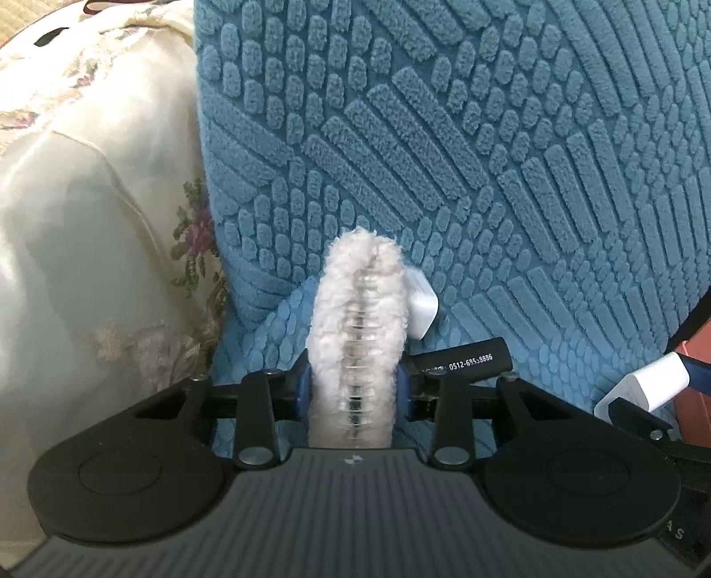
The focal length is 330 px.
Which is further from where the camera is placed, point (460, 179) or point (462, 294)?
point (462, 294)

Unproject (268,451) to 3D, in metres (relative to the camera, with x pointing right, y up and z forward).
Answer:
(-0.018, -0.036, 0.062)

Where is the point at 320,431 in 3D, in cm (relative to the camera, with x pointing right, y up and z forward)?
(-1.3, -5.8, 11.7)

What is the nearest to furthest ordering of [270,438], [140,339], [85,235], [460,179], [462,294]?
[270,438], [85,235], [140,339], [460,179], [462,294]

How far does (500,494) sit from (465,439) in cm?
2.0

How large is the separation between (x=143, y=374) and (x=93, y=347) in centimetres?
3.4

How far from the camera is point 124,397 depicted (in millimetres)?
102

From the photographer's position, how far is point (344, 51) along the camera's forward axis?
0.329 ft

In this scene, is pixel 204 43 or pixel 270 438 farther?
pixel 204 43

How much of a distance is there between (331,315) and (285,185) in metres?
0.061

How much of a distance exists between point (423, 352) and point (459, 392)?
0.106 m

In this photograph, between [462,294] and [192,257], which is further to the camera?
[462,294]

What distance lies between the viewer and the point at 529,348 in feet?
0.650

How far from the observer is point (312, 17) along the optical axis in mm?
92

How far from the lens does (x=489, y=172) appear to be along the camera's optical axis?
0.440ft

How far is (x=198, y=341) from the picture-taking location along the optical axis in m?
0.170

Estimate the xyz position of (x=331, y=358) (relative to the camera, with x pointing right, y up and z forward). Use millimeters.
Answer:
(-9, -29, 122)

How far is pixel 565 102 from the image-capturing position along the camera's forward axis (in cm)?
10.3

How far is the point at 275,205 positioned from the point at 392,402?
0.099m

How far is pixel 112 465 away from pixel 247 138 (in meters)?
0.122

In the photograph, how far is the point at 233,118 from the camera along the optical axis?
115mm

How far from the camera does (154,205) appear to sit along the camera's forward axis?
126 millimetres

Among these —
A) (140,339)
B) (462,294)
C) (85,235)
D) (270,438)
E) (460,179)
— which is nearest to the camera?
(270,438)
